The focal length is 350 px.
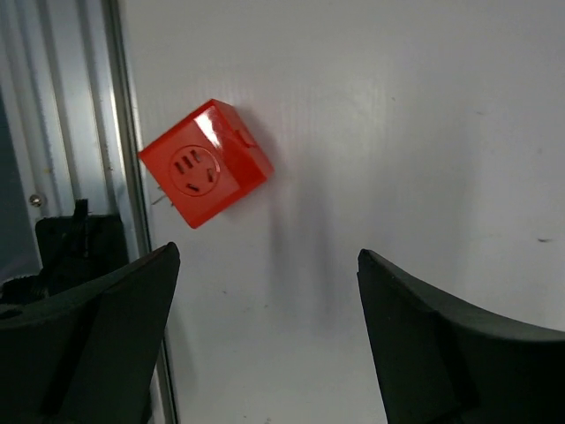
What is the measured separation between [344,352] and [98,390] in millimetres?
246

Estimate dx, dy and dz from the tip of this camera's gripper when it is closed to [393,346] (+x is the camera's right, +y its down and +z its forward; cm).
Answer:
(4.0, 2.2, -4.6)

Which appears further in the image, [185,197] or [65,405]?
[185,197]

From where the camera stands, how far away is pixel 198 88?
256 millimetres

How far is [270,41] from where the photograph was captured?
9.68 inches

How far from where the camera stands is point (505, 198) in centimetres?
26.1

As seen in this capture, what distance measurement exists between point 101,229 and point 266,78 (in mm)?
176

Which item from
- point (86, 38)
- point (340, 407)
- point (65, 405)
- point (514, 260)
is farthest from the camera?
point (340, 407)

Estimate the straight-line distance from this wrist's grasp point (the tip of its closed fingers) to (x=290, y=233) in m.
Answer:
0.128

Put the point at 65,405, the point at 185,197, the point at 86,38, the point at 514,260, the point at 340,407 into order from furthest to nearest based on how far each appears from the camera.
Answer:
1. the point at 340,407
2. the point at 514,260
3. the point at 86,38
4. the point at 185,197
5. the point at 65,405

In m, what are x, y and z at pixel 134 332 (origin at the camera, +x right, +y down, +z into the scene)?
(-0.046, 0.037, 0.108)

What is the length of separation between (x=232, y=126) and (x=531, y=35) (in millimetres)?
214

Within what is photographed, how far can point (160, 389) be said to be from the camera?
0.312m

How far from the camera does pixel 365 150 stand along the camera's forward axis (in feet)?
0.850

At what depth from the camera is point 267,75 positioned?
25.1 centimetres

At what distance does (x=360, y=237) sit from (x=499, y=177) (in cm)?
11.2

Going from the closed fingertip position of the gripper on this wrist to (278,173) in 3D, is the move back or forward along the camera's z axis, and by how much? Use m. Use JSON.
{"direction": "forward", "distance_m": 0.118}

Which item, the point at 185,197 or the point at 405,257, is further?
the point at 405,257

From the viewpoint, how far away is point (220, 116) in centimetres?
20.4

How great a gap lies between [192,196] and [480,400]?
0.598 feet

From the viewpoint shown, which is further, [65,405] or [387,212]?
[387,212]

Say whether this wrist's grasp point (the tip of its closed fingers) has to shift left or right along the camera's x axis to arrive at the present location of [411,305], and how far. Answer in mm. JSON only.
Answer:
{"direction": "right", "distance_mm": 40}

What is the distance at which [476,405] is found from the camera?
0.064 metres

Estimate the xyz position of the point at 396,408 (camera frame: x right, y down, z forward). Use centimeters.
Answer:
(3.4, 5.7, 10.0)

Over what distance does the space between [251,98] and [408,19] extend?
12.2cm

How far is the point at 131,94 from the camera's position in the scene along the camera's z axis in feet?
0.853

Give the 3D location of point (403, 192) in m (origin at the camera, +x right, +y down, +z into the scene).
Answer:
(0.093, -0.017, 0.264)
